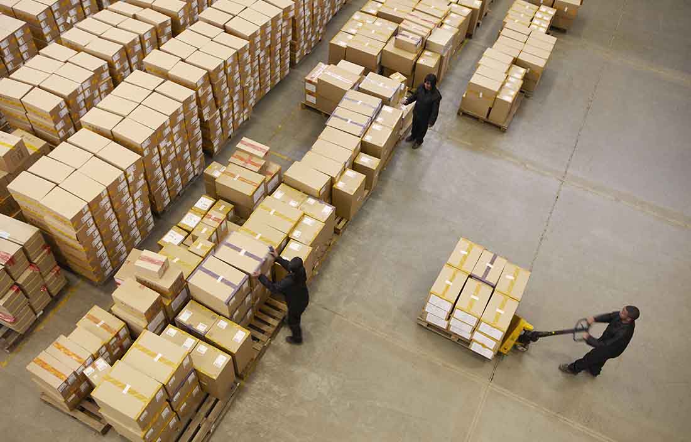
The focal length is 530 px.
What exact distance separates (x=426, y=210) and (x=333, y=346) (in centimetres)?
278

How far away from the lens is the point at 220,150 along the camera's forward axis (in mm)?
8695

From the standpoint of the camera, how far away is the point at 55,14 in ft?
28.5

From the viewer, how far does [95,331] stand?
19.3 ft

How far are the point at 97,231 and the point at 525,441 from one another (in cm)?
563

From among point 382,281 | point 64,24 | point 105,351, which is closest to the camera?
point 105,351

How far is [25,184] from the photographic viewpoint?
6.14 meters

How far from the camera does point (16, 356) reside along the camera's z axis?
6.30 meters

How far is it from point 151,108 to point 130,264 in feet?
6.86

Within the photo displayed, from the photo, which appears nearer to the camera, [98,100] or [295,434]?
[295,434]

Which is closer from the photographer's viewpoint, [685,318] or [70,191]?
[70,191]

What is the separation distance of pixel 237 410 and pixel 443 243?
3770 mm

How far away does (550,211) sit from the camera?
8617 millimetres

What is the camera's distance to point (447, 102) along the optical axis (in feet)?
33.4

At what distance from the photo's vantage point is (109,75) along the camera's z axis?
7762mm

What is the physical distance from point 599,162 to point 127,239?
791cm

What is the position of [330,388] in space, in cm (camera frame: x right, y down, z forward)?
(-18, 202, 641)

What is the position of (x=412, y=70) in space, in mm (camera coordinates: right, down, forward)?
(1234, -2788, 9836)

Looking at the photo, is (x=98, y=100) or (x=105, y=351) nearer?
(x=105, y=351)

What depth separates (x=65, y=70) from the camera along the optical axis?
729cm

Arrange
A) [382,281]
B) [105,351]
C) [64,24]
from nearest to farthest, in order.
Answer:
[105,351]
[382,281]
[64,24]

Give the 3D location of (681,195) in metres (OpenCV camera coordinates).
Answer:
(5.75, -0.43, 9.11)

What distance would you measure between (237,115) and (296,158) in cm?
119
